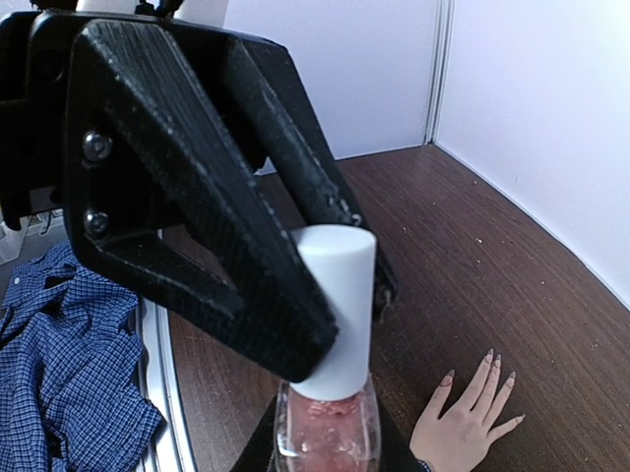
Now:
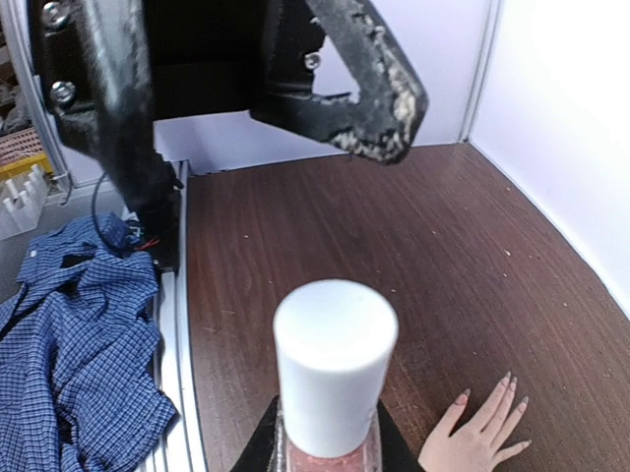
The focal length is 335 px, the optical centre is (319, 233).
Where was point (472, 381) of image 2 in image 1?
[455, 363]
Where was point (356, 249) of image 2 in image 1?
hidden
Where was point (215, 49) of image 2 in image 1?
moved
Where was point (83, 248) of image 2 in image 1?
[64, 269]
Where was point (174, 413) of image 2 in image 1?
[161, 419]
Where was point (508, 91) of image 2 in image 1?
[466, 89]
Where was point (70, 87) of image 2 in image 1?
moved
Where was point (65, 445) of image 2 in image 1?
[54, 459]
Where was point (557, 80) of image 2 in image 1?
[511, 71]
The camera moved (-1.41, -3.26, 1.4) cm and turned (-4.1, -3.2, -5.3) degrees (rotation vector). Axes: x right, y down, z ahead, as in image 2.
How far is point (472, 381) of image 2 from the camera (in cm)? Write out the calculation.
Match in image 1: (455, 363)
Lens distortion: too large to triangulate
Depth by eye ≈ 36.5 cm
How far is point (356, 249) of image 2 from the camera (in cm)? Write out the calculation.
Match in image 1: hidden, so can't triangulate
Depth by eye ≈ 52.5 cm
